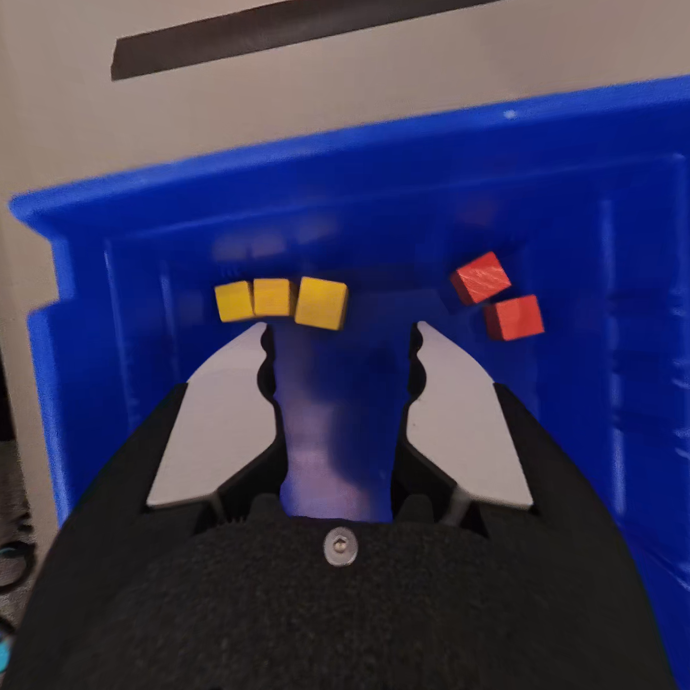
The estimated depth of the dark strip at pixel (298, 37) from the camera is 6.9 in.
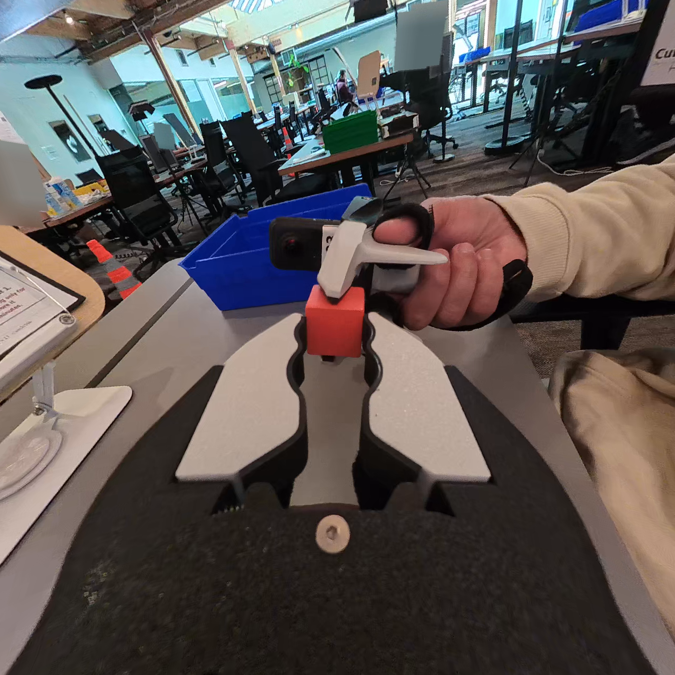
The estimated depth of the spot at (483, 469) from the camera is 2.5 in.
